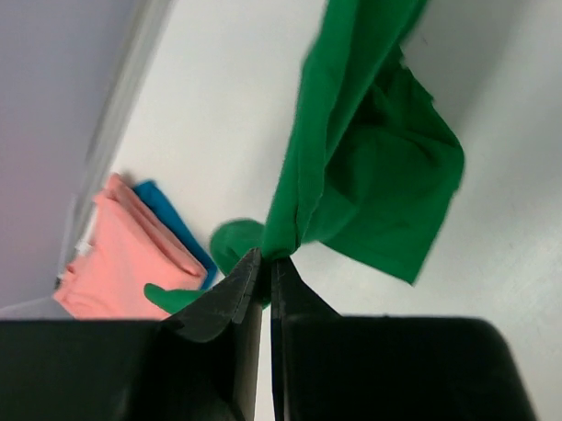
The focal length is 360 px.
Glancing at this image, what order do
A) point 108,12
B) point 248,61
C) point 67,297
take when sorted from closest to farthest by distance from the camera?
point 248,61 < point 108,12 < point 67,297

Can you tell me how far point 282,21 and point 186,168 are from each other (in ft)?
0.78

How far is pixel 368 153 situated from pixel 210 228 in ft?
0.83

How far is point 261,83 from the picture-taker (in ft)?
1.51

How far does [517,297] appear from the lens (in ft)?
1.18

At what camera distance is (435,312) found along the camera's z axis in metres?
0.40

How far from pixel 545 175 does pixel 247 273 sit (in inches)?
13.94

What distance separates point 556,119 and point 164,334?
41.4 cm

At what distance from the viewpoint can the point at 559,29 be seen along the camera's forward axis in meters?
0.33

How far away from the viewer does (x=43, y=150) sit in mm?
535

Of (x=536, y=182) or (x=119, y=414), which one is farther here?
(x=536, y=182)

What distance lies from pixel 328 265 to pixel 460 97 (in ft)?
0.77

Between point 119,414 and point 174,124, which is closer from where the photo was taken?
point 119,414

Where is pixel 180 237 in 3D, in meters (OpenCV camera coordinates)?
(-0.149, 0.040, 0.533)

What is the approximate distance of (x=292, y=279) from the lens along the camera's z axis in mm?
107

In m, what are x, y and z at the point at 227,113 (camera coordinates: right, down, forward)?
(-0.072, -0.130, 0.485)

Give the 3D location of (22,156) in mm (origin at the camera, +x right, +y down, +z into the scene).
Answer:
(-373, -78, 515)

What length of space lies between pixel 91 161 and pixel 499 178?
0.59 metres

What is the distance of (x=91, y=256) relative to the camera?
1.917 ft

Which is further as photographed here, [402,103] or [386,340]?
[402,103]

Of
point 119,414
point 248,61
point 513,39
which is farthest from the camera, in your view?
point 248,61

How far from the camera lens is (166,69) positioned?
52.2cm

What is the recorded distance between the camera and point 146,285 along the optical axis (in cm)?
47.5
